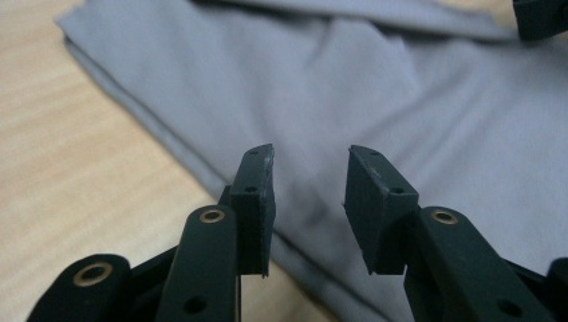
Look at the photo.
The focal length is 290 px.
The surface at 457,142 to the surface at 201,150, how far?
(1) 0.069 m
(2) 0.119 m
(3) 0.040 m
(2) 0.119 m

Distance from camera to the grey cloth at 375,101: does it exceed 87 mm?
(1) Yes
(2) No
(1) Yes

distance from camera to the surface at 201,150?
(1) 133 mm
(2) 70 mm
(1) 133 mm

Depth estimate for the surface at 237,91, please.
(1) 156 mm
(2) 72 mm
(1) 156 mm

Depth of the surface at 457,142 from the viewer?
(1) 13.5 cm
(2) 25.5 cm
(1) 13.5 cm

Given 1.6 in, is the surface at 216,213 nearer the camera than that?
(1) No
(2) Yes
(1) No

